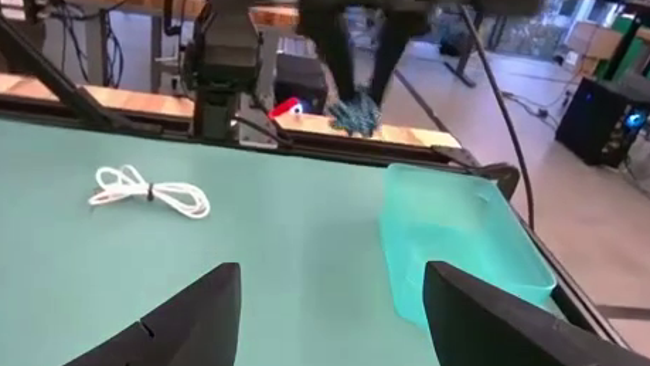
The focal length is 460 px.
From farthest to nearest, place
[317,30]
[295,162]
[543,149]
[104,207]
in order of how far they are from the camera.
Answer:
[543,149] > [295,162] > [104,207] > [317,30]

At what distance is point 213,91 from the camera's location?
0.544 meters

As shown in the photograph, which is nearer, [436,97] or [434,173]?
[434,173]

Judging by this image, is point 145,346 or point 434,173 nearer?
point 145,346

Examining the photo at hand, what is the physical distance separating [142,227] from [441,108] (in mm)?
3316

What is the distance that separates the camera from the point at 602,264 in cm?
213.9

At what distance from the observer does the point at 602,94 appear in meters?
3.149

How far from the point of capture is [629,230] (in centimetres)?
247.0

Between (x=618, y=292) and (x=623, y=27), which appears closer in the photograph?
(x=618, y=292)

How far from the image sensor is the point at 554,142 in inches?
133.89

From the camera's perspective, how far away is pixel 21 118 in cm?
55.4

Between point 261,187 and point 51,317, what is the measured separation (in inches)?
10.37

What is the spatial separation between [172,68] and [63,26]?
918 mm

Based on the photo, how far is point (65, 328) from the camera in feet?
1.043

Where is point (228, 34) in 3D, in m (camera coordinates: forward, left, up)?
(0.515, 0.108, 0.164)

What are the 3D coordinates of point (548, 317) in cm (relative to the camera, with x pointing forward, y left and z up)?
(7.5, -3.6, -2.2)

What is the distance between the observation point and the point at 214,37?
51.2 cm

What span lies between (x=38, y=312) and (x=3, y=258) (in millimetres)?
73

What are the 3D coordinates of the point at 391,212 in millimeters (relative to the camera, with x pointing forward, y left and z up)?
(499, -71, -32)

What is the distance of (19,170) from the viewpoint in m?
0.466

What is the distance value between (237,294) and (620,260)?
255.7 centimetres

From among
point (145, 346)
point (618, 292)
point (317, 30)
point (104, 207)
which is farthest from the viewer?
point (618, 292)

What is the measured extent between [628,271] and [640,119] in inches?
54.95
